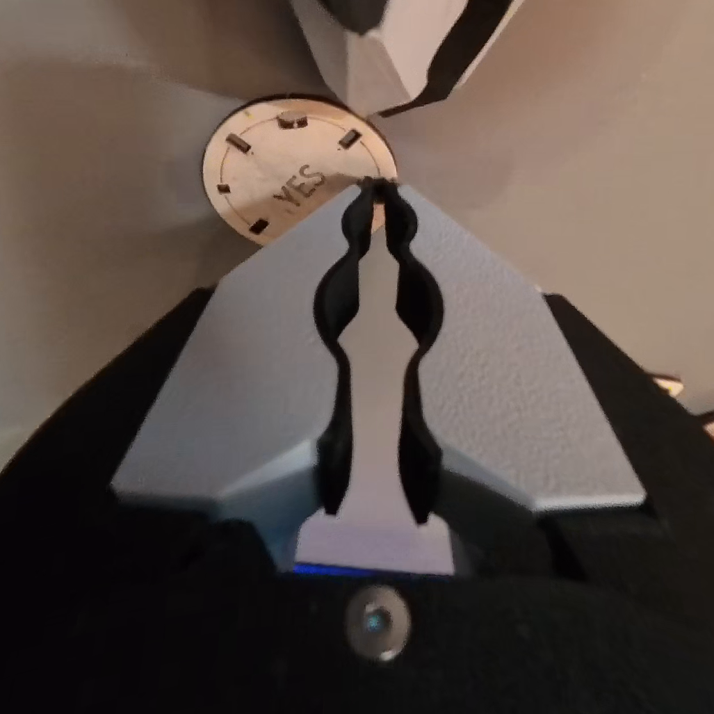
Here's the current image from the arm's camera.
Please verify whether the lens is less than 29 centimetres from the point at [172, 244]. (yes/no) yes
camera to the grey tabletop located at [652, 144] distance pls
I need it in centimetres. ~14 centimetres
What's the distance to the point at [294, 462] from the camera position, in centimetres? ~7 centimetres
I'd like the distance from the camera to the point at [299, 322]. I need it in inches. ~4 inches
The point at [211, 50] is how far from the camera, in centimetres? ~12 centimetres
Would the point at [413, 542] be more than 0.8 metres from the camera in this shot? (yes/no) no
